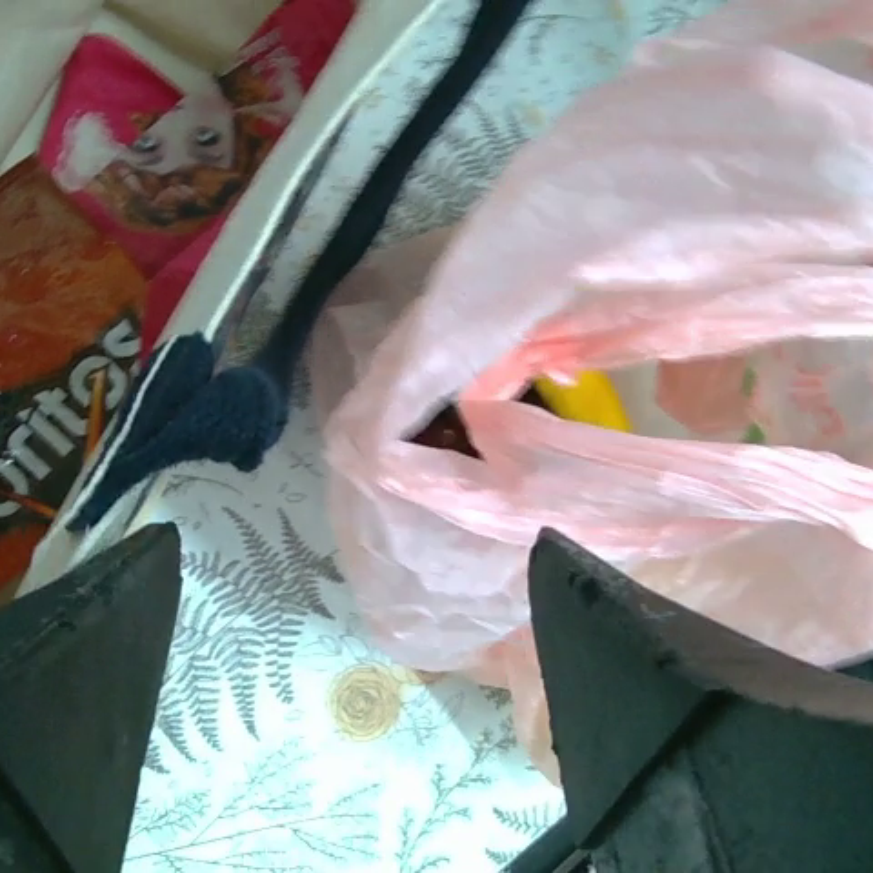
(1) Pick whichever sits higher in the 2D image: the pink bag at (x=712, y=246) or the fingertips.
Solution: the pink bag at (x=712, y=246)
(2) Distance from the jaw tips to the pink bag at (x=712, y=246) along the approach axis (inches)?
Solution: 2.8 in
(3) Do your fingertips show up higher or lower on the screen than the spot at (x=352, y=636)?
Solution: higher
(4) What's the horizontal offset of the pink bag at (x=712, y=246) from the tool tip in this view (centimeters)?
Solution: 8.4 cm to the right
